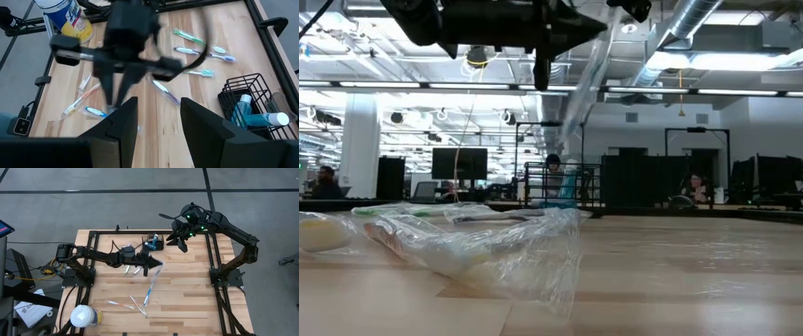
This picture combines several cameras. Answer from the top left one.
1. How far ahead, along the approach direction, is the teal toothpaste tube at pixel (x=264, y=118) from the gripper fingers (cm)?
18.0 centimetres
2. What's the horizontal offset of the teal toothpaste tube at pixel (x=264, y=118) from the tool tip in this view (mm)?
right by 226 millimetres
